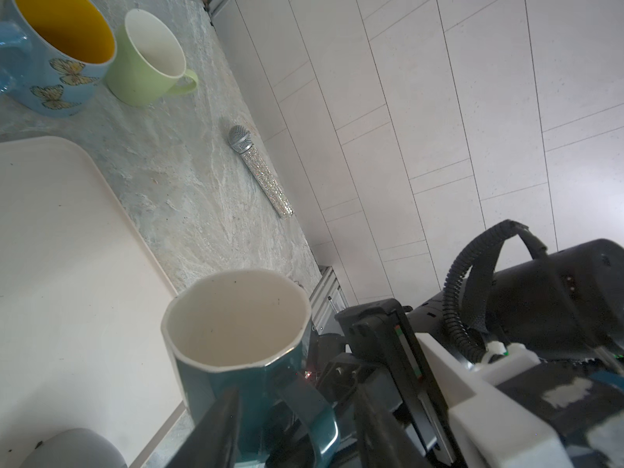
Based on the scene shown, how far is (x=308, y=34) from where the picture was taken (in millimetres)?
612

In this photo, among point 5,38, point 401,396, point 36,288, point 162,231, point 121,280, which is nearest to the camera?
point 401,396

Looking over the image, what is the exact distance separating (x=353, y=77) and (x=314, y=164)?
0.21 m

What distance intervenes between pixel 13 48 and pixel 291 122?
1.740ft

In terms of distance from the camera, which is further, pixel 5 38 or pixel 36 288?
pixel 36 288

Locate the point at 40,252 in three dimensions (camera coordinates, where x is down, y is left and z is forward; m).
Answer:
(0.020, 0.307, 0.281)

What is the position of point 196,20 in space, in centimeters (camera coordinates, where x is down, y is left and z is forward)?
(-43.1, 25.1, 57.4)

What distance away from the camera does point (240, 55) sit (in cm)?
68.3

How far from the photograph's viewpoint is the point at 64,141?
0.32m

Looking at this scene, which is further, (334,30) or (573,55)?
(334,30)

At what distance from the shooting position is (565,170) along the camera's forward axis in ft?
1.79

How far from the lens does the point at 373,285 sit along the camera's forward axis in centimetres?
81.3

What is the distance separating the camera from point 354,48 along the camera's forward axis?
23.26 inches

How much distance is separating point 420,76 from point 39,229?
676mm

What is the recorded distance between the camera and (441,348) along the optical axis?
15.8cm

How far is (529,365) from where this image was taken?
0.11 meters

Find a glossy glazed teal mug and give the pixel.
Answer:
(221, 377)

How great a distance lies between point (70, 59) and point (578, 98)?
75.8 centimetres
